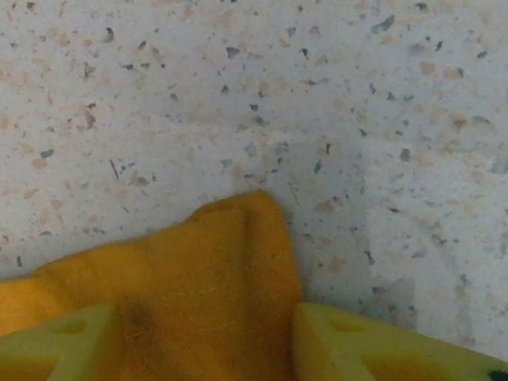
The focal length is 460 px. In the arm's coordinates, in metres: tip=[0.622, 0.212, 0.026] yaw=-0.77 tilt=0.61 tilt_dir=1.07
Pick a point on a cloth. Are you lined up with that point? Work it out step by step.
Cloth: pixel (204, 290)
Where the gripper would land if lowered vertically: (207, 324)
Gap right in the picture ~ -0.001 m
Gap up in the picture ~ 0.006 m
Picture right, in the arm's axes = (cos(yaw), sin(yaw)) = (cos(-0.77), sin(-0.77)) = (0.718, -0.696)
Picture up, in the arm's axes = (-sin(yaw), cos(yaw)) = (0.696, 0.718)
Move = gap right * picture right + gap up * picture up = -0.001 * (0.718, -0.696) + 0.006 * (0.696, 0.718) = (0.003, 0.005) m
Target = tip + move = (0.622, 0.212) + (0.003, 0.005) = (0.625, 0.217) m
Distance to move = sqrt(0.003**2 + 0.005**2) = 0.006 m
Lined up (within 0.02 m)? 0.006 < 0.02, so yes
